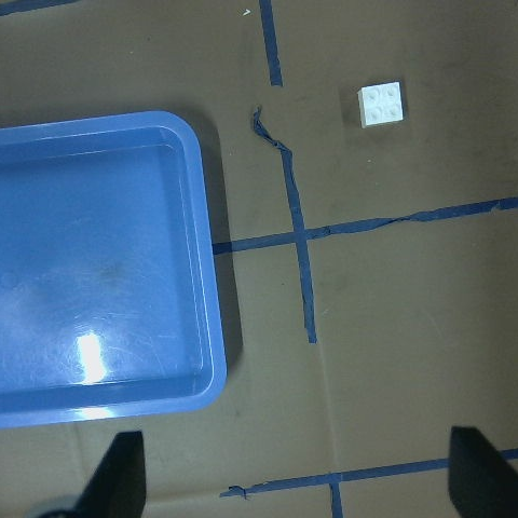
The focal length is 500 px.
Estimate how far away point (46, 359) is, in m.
0.481
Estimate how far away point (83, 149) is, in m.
0.447
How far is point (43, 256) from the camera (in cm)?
46.8
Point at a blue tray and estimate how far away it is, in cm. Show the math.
Position in the image: (64, 302)
Endpoints: (42, 124), (69, 419)
Size in the image = √((69 − 42)² + (419 − 124)²) = 296 px
Physical size ≈ 26.2 cm
Depth = focal length × physical size / size in the image = 500 × 26.2 / 296 = 44.3 cm
